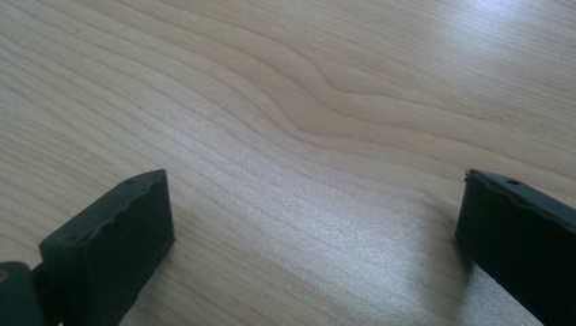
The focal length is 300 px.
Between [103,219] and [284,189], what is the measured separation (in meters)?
0.058

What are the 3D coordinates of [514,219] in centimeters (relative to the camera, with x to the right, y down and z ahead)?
(5.1, 1.3, 6.6)

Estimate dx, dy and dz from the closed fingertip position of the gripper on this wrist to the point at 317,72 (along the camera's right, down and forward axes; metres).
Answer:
(0.004, -0.046, 0.016)

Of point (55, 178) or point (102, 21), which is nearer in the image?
point (55, 178)

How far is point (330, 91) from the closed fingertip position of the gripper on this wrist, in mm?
39

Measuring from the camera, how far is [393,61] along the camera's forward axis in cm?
13.1

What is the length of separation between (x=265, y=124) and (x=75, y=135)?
7.4 cm

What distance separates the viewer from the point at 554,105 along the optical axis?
12.0 centimetres

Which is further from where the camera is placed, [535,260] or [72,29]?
[72,29]

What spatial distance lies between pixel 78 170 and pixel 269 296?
8.3 centimetres

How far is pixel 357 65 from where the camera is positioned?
5.10 inches

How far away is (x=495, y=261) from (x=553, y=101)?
9.0 cm

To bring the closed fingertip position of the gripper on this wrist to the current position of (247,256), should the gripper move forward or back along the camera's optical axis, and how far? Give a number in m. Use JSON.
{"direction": "back", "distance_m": 0.018}

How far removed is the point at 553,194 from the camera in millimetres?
103

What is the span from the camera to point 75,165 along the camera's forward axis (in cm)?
10.8

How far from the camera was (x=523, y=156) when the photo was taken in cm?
11.0

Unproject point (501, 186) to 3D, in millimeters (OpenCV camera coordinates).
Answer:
(51, 6, 70)

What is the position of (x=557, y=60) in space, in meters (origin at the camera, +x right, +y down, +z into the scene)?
(0.120, -0.045, 0.130)

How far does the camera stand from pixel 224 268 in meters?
0.092

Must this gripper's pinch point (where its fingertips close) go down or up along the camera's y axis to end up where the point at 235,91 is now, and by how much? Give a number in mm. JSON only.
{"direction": "up", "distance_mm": 36}

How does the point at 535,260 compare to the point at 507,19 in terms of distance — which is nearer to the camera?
the point at 535,260

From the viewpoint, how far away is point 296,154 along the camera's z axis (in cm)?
11.0

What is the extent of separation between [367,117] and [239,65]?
0.195 feet

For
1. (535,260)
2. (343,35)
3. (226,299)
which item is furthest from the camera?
(343,35)

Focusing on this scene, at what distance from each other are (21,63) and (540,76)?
0.747 ft

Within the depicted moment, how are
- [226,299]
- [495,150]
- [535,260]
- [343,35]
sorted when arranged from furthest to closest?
[343,35], [495,150], [226,299], [535,260]

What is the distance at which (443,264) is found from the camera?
9.3 cm
